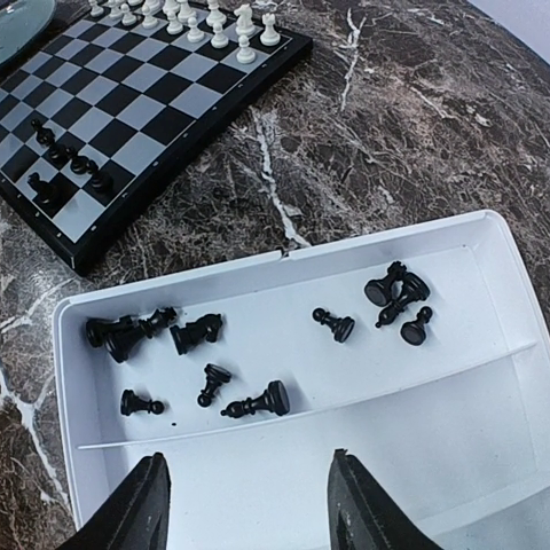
Along the approach vector, what's the offset from the TCP to the white tray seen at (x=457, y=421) (cm)? Answer: Around 7.8 cm to go.
Along the approach vector, what's the offset from the TCP to the board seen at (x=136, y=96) (cm)? Answer: Around 27.2 cm to go.
Along the approach vector, what's the offset from the TCP to the black pawn seen at (x=343, y=325) (cm)? Answer: Around 11.8 cm to go.
